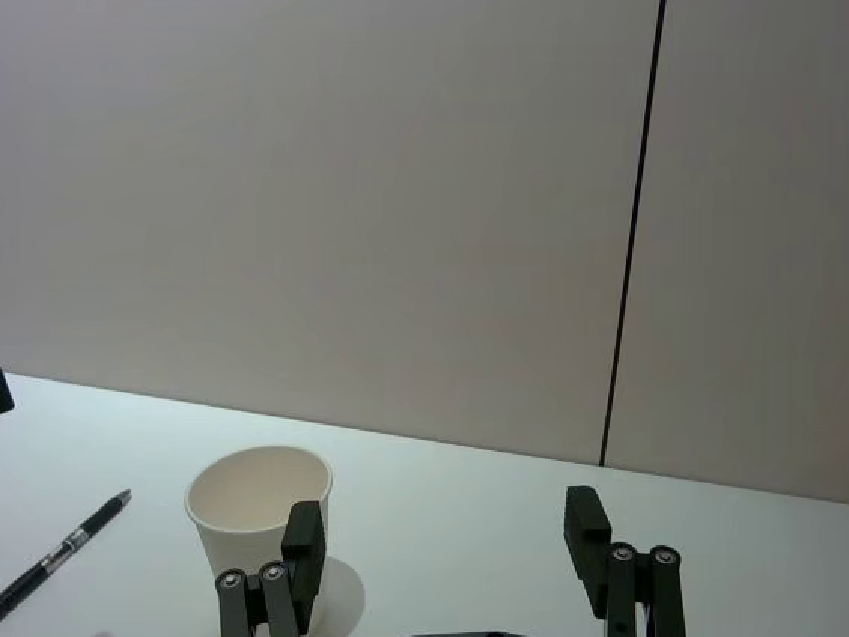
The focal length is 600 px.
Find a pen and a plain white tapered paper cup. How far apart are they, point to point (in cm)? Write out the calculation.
Pen: pixel (17, 592), depth ≈ 42.7 cm
Plain white tapered paper cup: pixel (241, 499), depth ≈ 39.5 cm
Difference in the image plane ≈ 19.1 cm
Depth difference = 42.7 - 39.5 = 3.2 cm
Straight-line distance = √(difference in the image plane² + depth difference²) = √(19.1² + 3.2²) = 19.4 cm
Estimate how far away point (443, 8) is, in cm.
44.6
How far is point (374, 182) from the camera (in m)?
0.518
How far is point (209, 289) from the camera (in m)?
0.612
